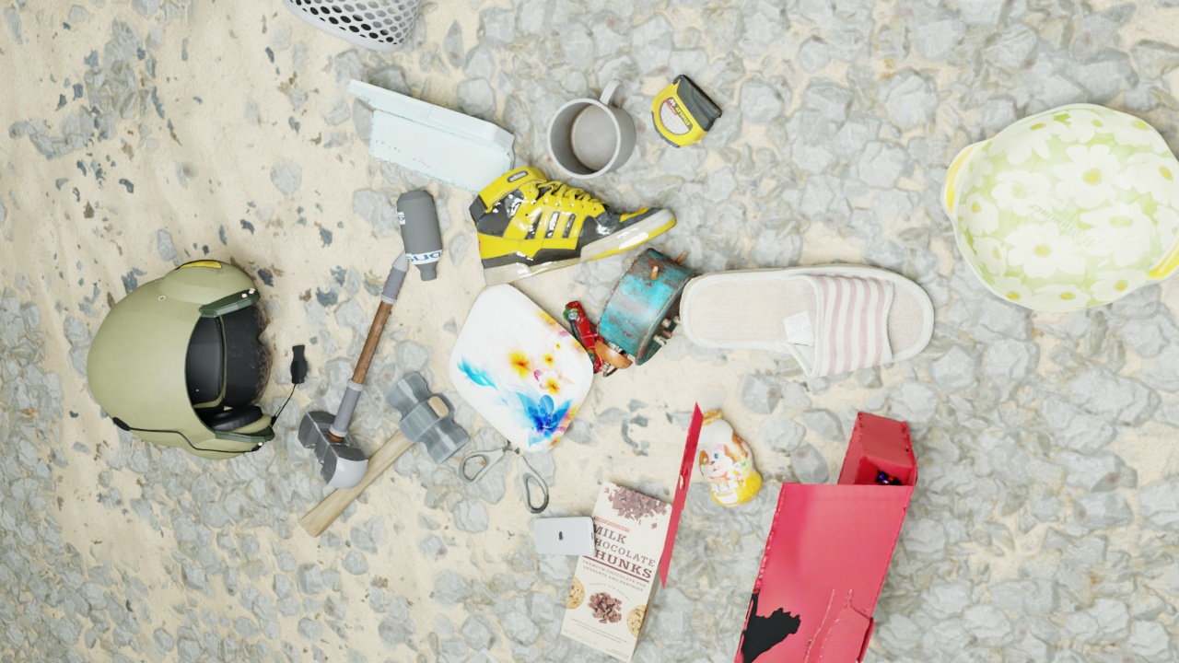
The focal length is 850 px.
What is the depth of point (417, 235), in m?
1.025
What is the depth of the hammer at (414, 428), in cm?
116.6
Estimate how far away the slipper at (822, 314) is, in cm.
87.0
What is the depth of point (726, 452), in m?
0.941
